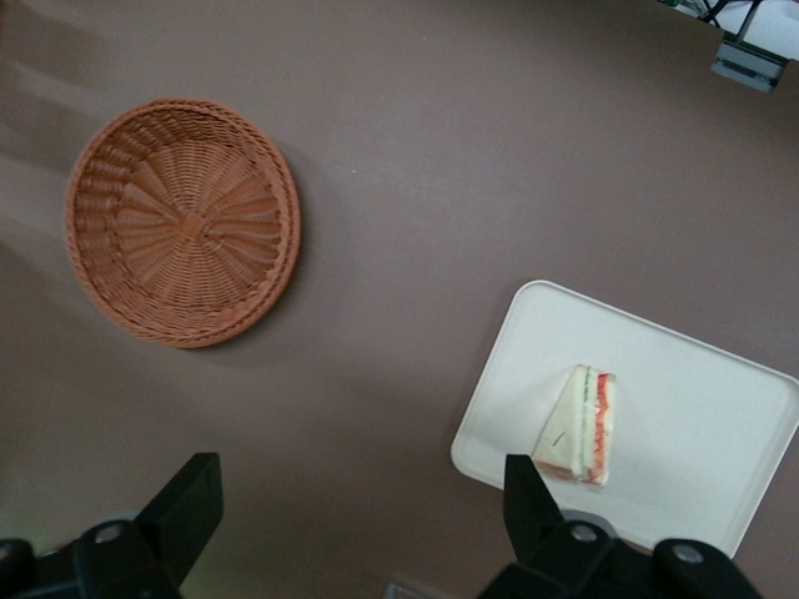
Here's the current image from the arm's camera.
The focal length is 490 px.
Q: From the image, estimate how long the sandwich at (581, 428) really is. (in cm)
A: 14.0 cm.
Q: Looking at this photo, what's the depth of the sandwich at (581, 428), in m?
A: 0.597 m.
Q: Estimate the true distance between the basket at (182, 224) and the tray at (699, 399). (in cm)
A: 67.9 cm.
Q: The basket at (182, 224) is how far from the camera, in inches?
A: 24.0 in.
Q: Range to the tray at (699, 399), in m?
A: 0.591 m.
